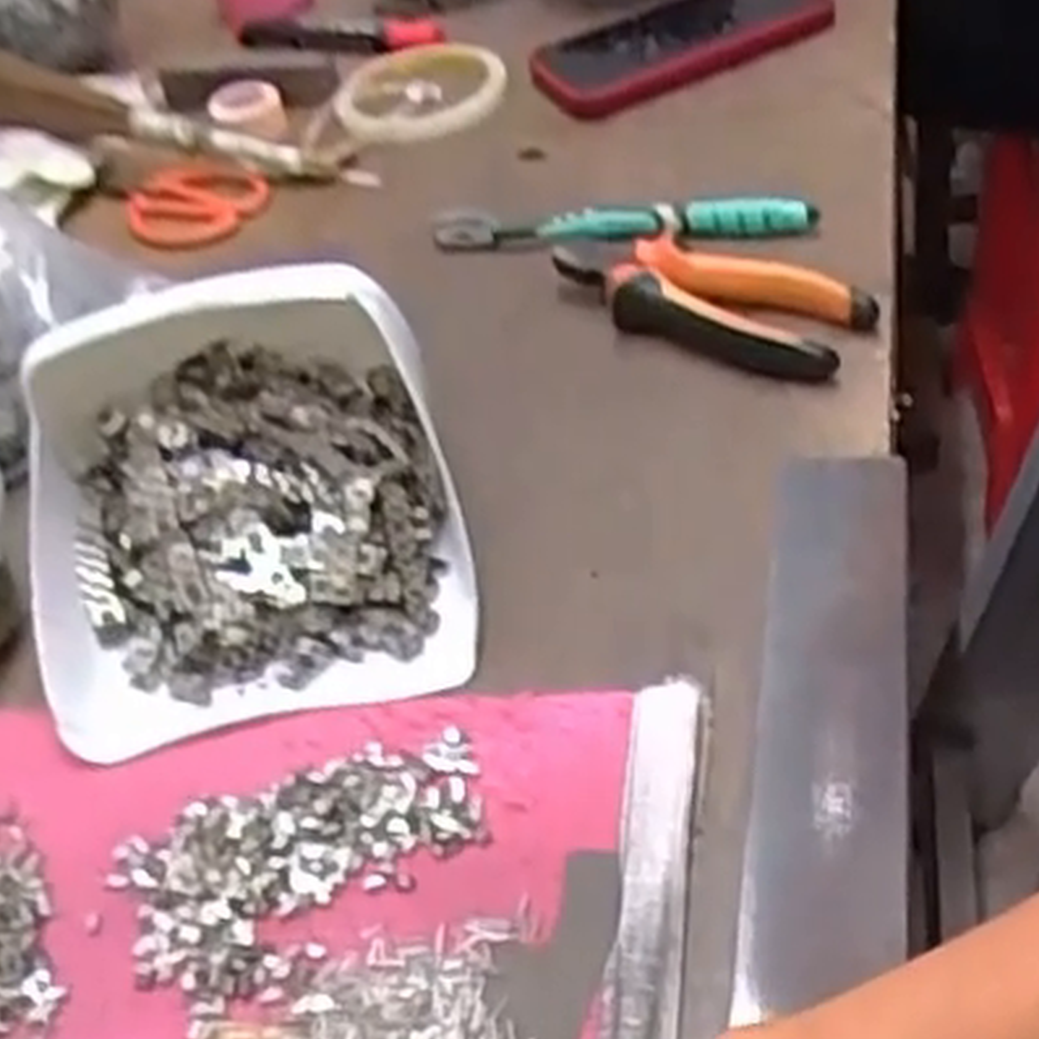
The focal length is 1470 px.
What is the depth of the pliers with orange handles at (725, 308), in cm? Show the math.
Opposite edges: (559, 249), (870, 333)
Actual span across the view ≈ 14.1 cm
Apparent span = √((870 − 559)² + (333 − 249)²) = 322 px
Depth = focal length × actual span / apparent span = 1470 × 14.1 / 322 = 64.4 cm
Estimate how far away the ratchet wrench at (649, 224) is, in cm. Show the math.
Opposite edges: (433, 231), (819, 215)
Actual span across the view ≈ 18.4 cm
Apparent span = √((819 − 433)² + (231 − 215)²) = 386 px
Depth = focal length × actual span / apparent span = 1470 × 18.4 / 386 = 70.1 cm
